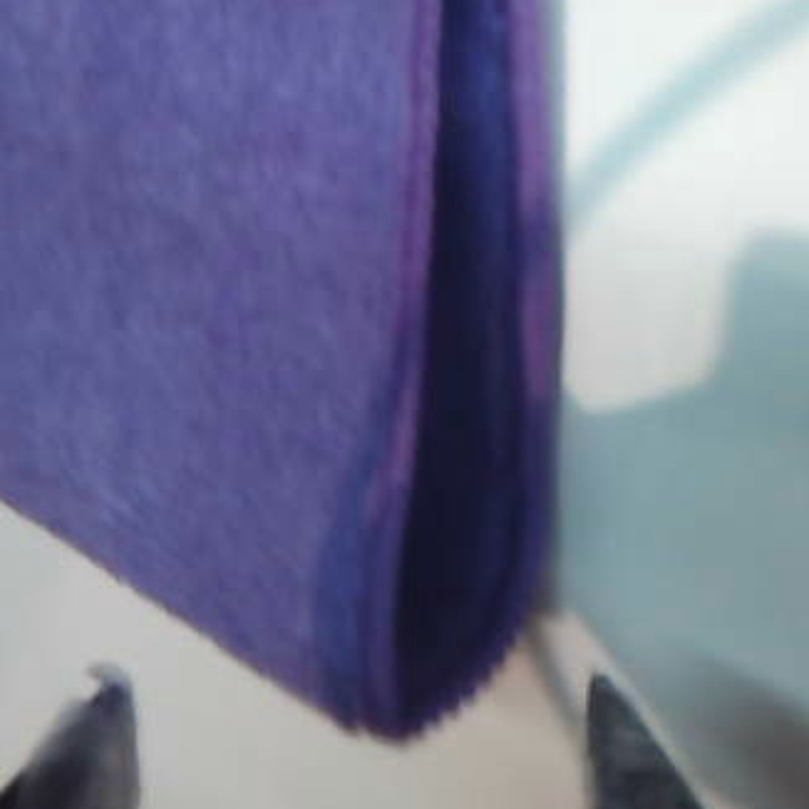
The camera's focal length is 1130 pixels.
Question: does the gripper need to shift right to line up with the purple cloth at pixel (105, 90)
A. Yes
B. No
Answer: B. No

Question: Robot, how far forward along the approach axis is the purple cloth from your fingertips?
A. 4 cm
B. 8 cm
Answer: B. 8 cm

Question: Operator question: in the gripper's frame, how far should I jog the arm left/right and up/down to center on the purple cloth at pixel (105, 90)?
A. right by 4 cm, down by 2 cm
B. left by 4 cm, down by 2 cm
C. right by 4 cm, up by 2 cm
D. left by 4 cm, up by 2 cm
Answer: D. left by 4 cm, up by 2 cm

